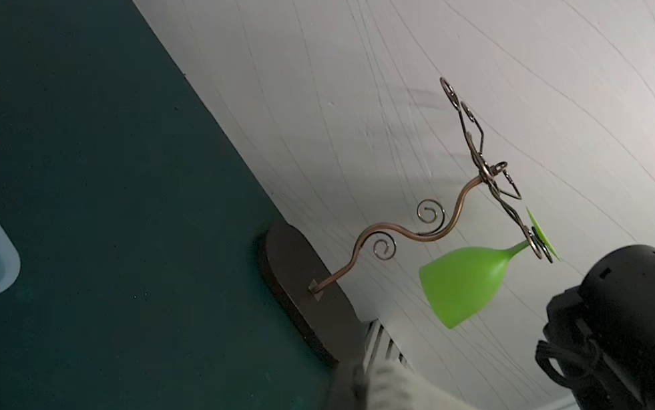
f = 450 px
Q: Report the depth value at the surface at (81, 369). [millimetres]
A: About 409 millimetres.
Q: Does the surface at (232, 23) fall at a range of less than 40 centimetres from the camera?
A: no
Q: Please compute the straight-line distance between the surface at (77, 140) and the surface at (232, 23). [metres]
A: Looks like 0.33 metres.
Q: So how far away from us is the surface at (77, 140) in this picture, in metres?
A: About 0.50 metres.
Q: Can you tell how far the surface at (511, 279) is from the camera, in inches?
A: Somewhere near 28 inches.
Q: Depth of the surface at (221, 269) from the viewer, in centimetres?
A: 58 centimetres or so.
